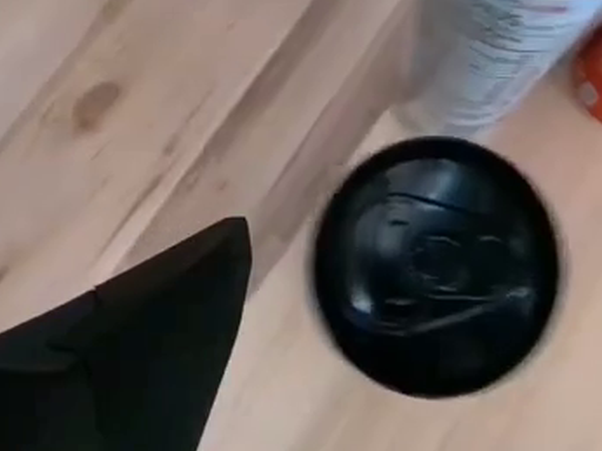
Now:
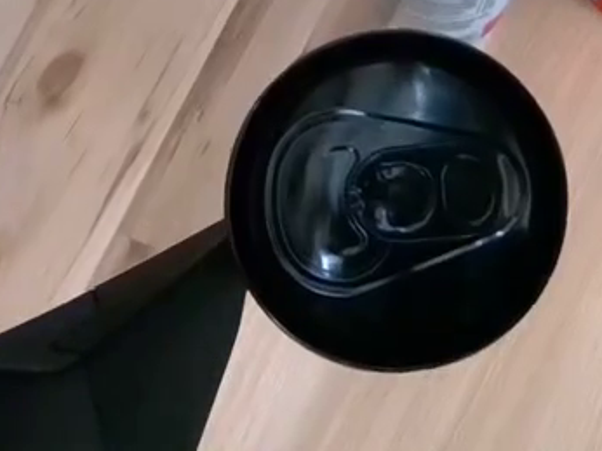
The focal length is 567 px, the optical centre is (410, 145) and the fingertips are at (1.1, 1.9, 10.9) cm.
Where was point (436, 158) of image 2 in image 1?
[468, 237]
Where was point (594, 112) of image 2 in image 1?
[584, 199]
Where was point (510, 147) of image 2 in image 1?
[522, 234]
